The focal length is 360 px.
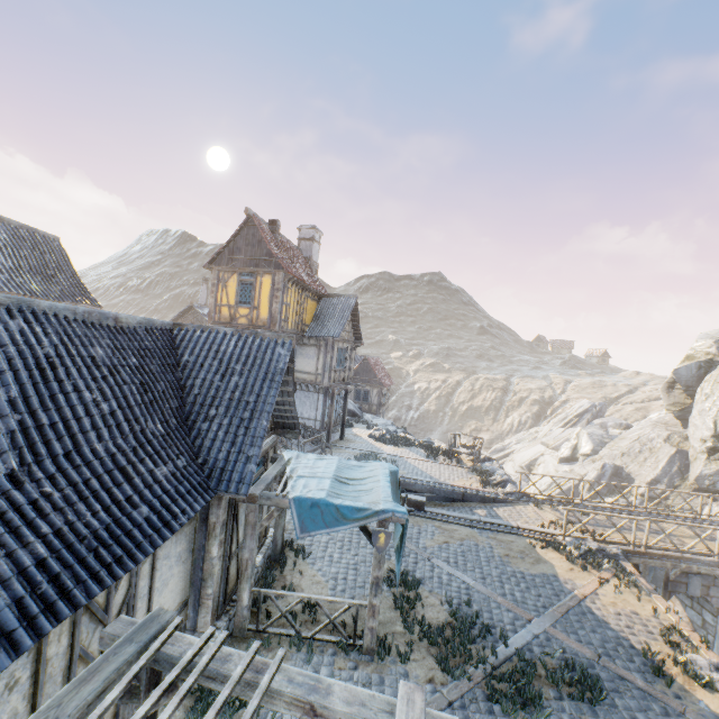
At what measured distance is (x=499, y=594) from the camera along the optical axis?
32.7 feet

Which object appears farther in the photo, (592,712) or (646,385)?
(646,385)

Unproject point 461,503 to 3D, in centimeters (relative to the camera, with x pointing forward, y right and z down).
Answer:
(1748, 494, 702)

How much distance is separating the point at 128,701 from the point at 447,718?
3.08 m

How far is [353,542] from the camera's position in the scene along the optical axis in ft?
39.0

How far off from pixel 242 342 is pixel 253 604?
20.4 feet

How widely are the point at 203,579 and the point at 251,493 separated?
1.79 m

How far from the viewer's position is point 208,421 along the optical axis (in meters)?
7.43

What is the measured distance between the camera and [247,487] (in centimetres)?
658

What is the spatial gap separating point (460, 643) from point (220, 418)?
7111 mm

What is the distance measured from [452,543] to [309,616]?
20.0 ft

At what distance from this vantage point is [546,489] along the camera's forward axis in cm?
3722

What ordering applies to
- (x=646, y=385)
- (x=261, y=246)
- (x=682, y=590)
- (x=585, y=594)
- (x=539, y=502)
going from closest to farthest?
(x=585, y=594)
(x=682, y=590)
(x=539, y=502)
(x=261, y=246)
(x=646, y=385)

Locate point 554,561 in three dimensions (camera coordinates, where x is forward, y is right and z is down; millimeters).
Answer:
(12094, 6557, 6784)

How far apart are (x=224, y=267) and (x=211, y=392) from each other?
13423 millimetres

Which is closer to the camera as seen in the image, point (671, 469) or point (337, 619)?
point (337, 619)

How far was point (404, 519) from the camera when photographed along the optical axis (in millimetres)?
7391

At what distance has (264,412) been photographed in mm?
7645

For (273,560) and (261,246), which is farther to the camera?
(261,246)

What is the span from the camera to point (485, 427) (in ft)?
198

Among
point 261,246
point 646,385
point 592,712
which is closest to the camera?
point 592,712

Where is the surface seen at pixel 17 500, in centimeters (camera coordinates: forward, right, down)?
(369, -351, 145)

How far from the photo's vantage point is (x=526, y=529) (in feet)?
46.0
